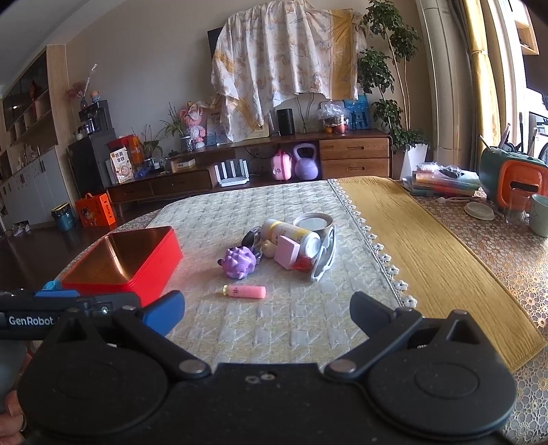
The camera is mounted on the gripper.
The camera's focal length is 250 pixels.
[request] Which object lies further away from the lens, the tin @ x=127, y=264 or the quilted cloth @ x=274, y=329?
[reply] The tin.
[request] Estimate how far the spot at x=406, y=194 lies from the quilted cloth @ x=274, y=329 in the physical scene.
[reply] 504 mm.
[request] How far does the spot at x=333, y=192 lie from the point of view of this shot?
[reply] 662 mm.
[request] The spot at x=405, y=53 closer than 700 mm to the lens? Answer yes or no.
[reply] No.
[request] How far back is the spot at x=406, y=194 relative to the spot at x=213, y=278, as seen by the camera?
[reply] 186 mm.
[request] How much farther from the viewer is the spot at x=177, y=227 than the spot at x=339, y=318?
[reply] 315 mm.
